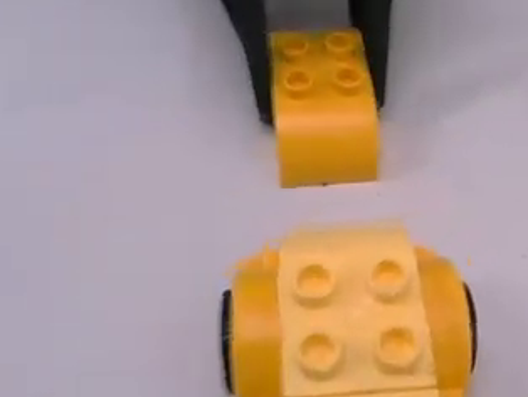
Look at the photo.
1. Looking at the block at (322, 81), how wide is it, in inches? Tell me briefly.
Measured across, the block at (322, 81) comes to 1.2 in.
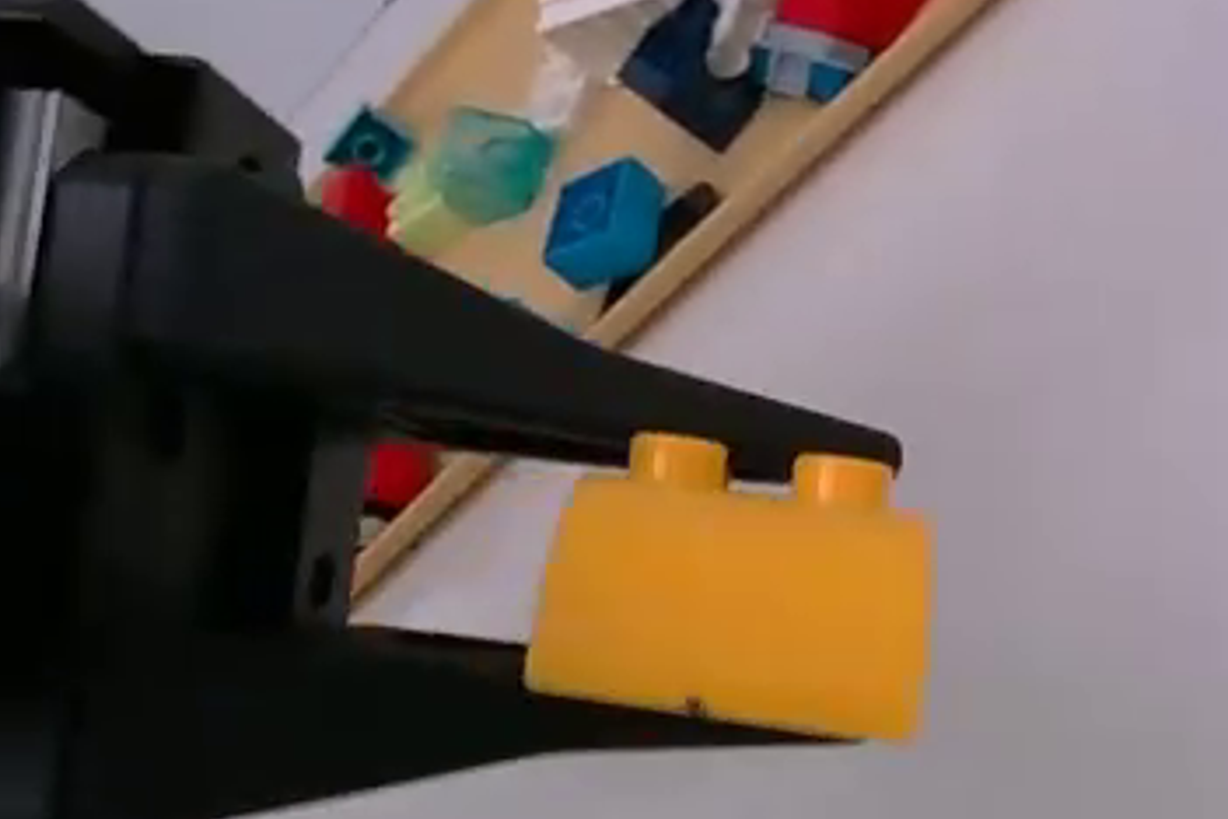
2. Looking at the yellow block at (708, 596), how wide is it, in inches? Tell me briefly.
Measured across, the yellow block at (708, 596) comes to 0.8 in.
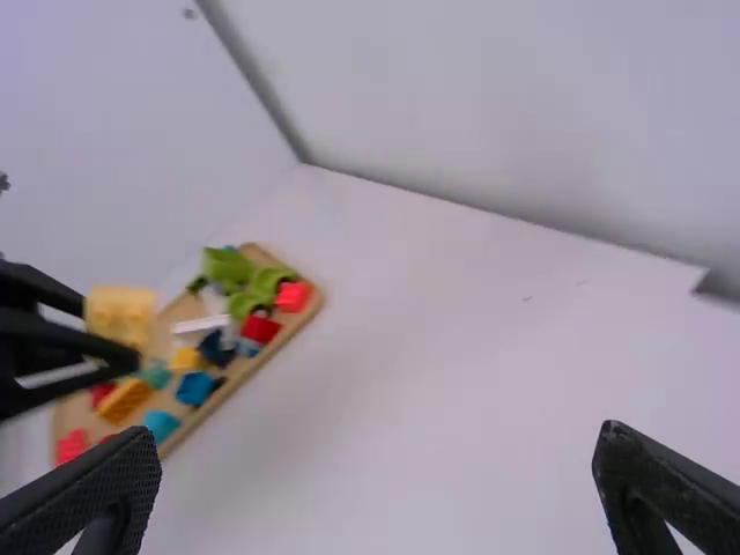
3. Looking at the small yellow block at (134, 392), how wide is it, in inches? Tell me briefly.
Measured across, the small yellow block at (134, 392) comes to 1.4 in.
